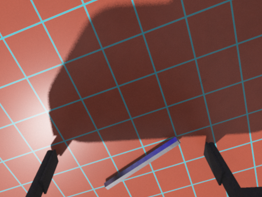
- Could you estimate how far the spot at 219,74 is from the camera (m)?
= 0.118
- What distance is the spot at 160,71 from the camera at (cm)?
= 11.5
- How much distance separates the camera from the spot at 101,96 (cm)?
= 12.0
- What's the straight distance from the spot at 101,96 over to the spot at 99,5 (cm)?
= 4.9
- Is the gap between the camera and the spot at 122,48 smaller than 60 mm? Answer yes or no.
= no
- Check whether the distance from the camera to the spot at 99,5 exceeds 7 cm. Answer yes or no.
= yes
